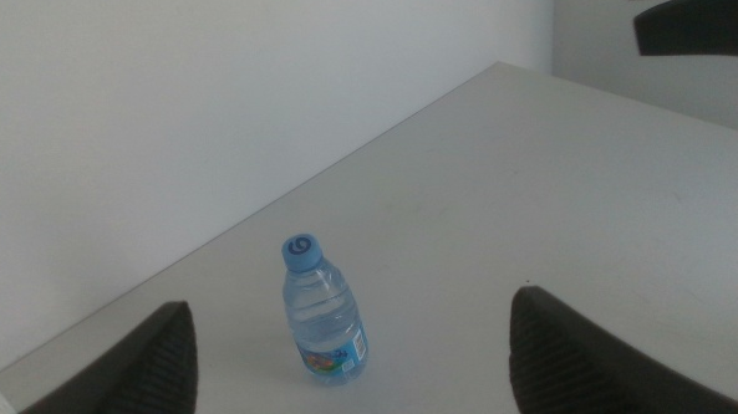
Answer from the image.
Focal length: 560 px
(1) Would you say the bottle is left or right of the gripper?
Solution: left
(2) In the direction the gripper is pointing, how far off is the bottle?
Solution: 11.9 in
